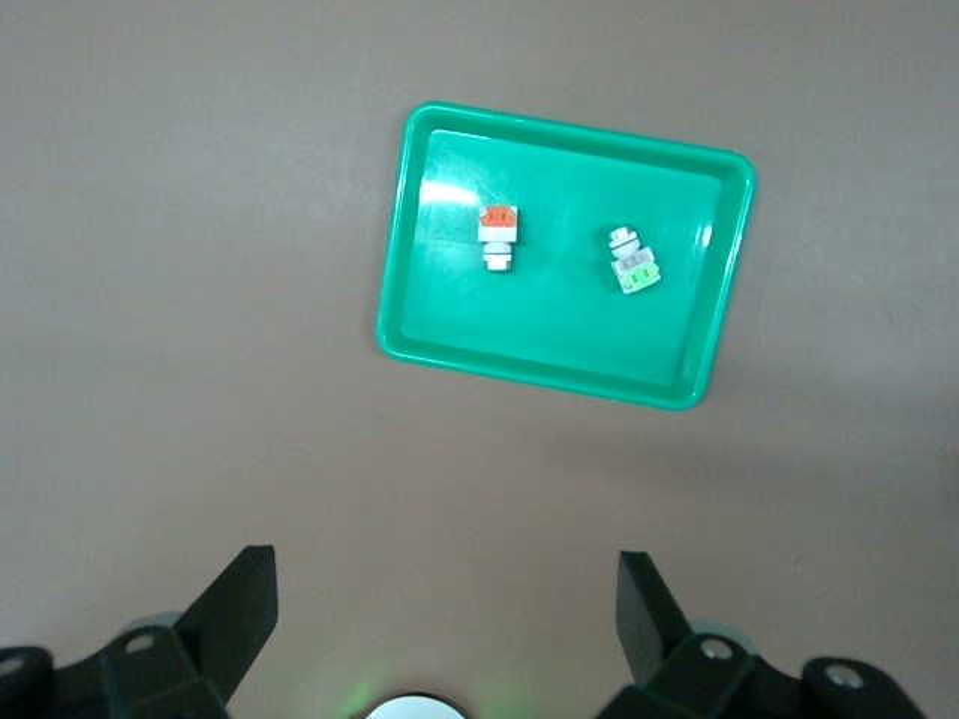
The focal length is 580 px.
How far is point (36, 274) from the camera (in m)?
0.626
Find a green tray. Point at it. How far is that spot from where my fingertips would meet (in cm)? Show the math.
Where the fingertips would meet: at (447, 585), depth ≈ 16.4 cm
Green tray: at (570, 337), depth ≈ 60.5 cm
Ahead = object depth - fingertip depth = 60.5 - 16.4 = 44.1 cm
Right of the fingertips ≈ 10.0 cm
Down from the fingertips ≈ -9.2 cm
Distance = √(ahead² + right² + down²) = √(44.1² + 10.0² + (-9.2)²) = 46.1 cm
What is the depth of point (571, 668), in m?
0.676
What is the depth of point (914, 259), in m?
0.569
